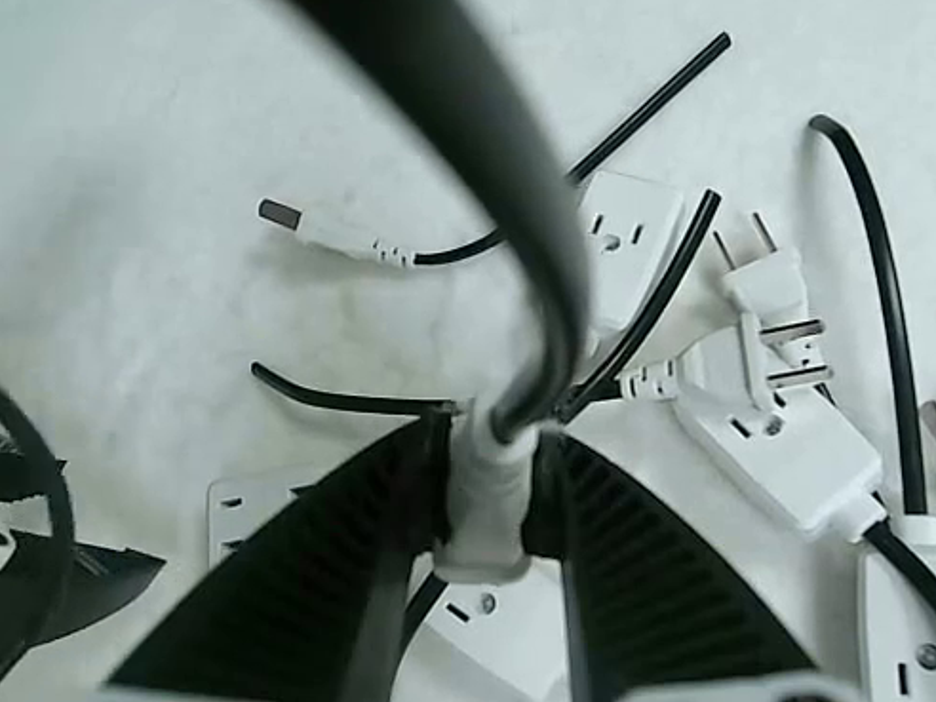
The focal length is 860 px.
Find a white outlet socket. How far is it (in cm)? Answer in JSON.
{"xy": [497, 621], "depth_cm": 22.3}
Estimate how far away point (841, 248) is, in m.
0.253
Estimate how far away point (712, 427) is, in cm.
22.4
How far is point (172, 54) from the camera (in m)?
0.360
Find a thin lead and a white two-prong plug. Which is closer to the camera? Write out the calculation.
Thin lead: pixel (312, 225), depth ≈ 28.3 cm
White two-prong plug: pixel (482, 520), depth ≈ 12.6 cm
Depths: 12.6 < 28.3
Answer: white two-prong plug
